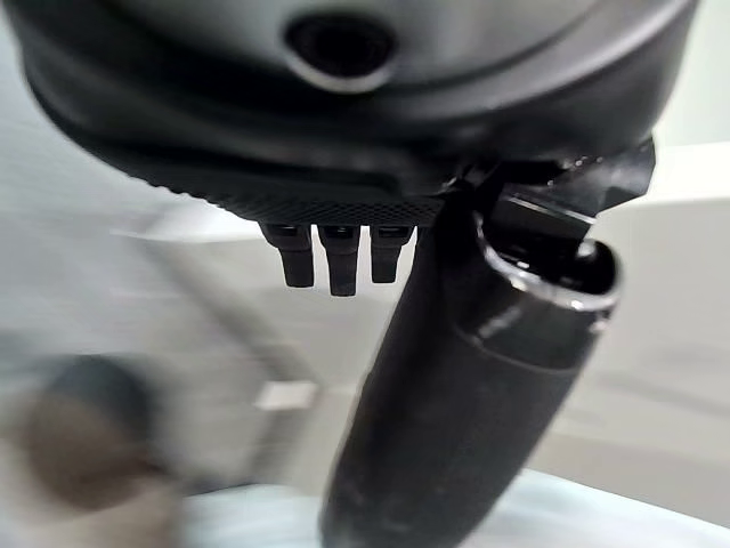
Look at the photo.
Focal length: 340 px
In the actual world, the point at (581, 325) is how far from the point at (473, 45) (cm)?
Somewhere around 5.4cm.
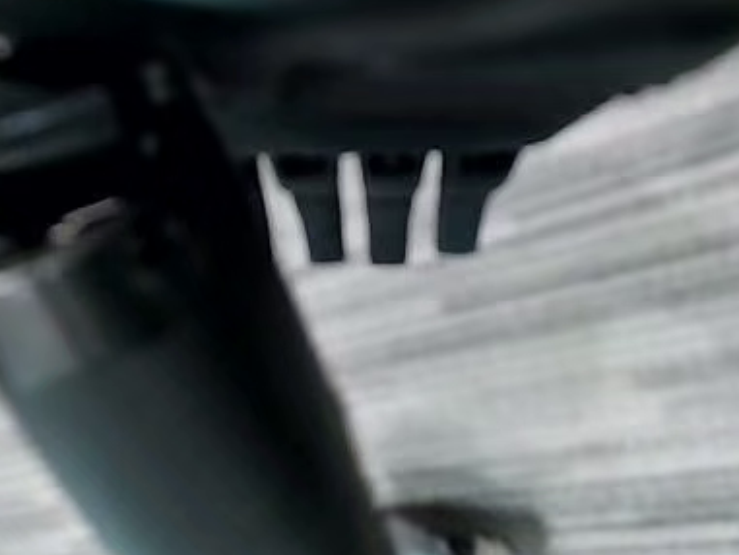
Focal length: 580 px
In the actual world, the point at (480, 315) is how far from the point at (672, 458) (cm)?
Somewhere around 23.0cm.
